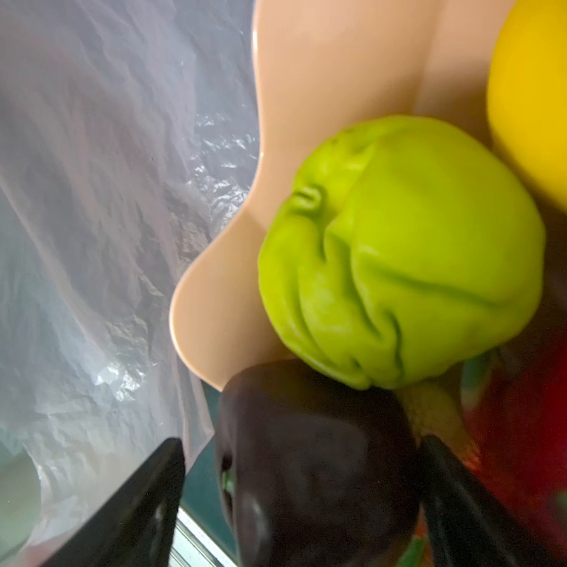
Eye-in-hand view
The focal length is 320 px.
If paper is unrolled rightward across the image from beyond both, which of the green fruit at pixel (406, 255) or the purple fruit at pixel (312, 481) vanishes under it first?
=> the purple fruit
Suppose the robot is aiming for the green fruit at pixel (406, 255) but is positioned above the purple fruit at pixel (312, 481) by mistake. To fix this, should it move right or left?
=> right
